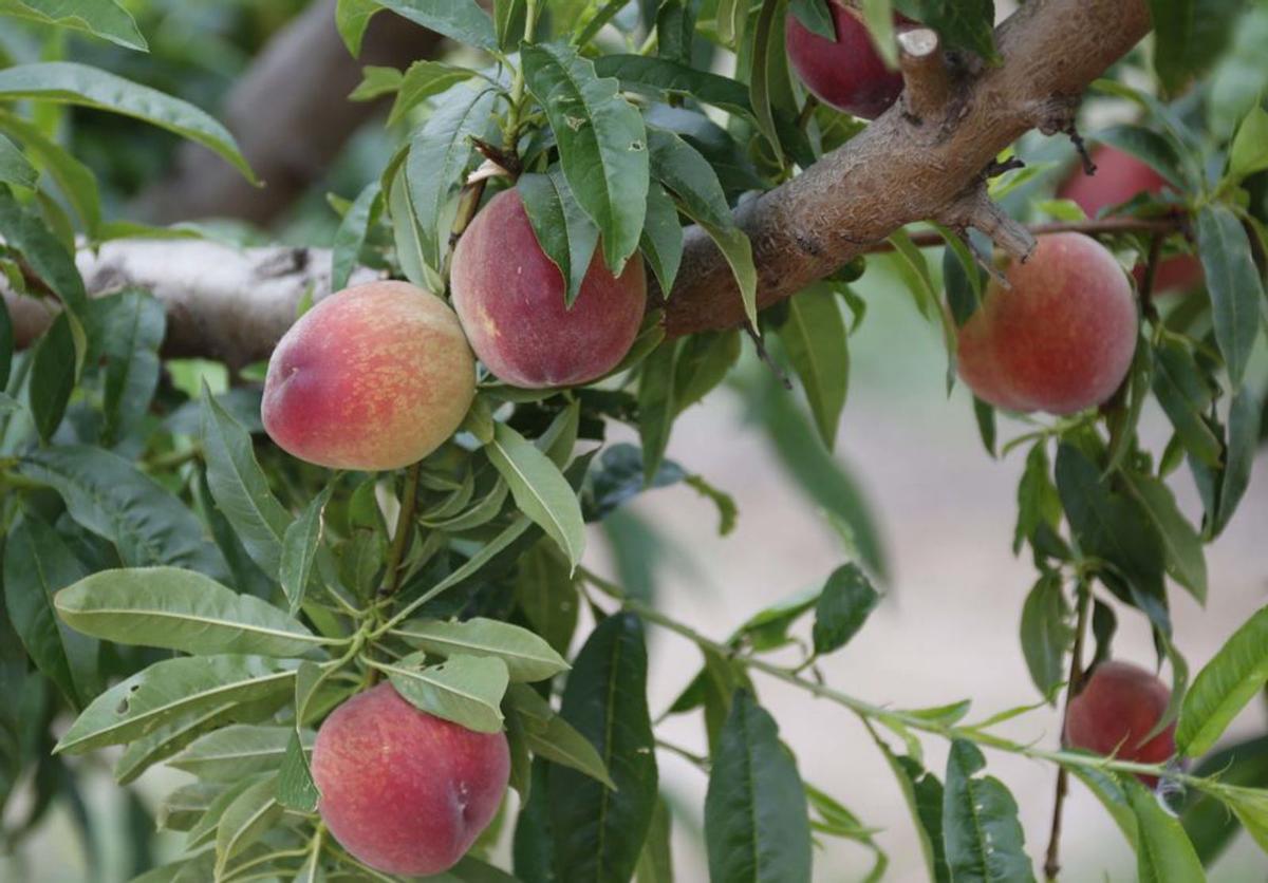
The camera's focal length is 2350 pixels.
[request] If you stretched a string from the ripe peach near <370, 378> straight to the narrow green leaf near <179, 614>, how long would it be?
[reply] My estimate is 10.3 centimeters.
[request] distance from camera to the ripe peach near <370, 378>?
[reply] Looks like 76.5 centimeters.
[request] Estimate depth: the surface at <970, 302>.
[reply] I'd estimate 91.0 centimeters.
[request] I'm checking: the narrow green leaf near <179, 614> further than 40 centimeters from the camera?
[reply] Yep.
